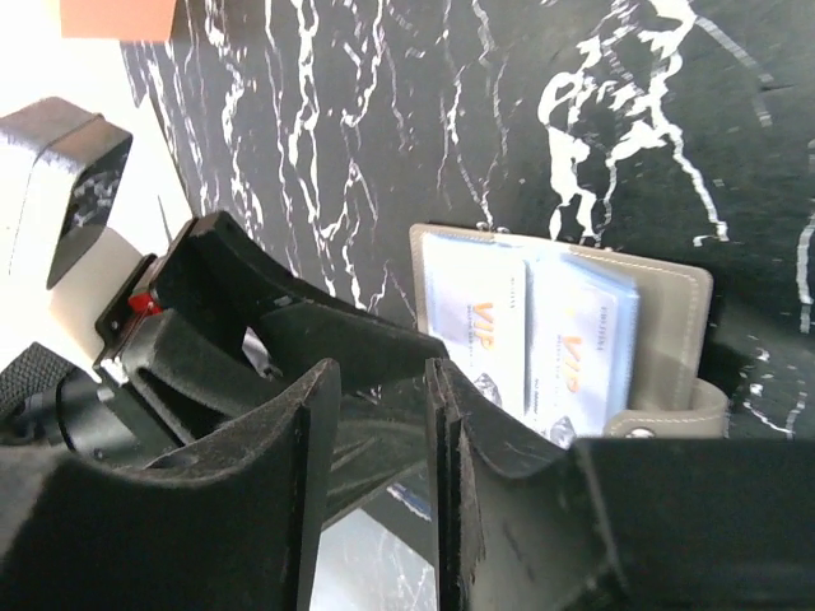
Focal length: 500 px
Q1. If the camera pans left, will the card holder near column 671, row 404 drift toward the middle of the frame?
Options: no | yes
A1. no

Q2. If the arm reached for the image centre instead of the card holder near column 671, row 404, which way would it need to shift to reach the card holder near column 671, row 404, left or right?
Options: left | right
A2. right

